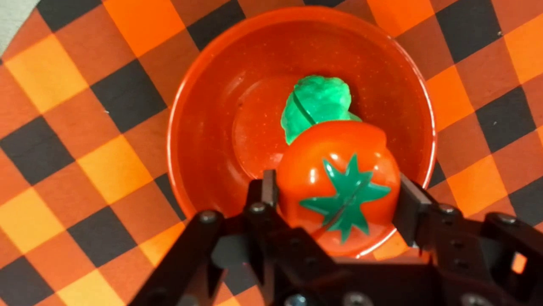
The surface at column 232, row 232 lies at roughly 0.12 m from the camera.
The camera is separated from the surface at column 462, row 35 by 0.24 m.
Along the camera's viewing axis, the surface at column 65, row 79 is 0.23 m out.
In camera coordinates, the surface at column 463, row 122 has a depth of 0.25 m.
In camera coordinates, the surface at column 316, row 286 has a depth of 0.08 m.
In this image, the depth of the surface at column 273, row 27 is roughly 0.19 m.
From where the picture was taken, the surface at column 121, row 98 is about 0.24 m away.
